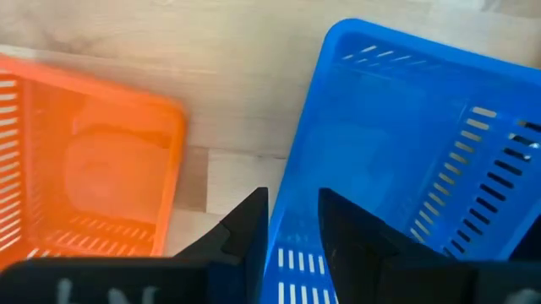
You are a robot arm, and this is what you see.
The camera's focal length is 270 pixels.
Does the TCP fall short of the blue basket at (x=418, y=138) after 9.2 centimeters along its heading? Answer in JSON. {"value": false}
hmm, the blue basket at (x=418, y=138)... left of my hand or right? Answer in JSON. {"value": "right"}
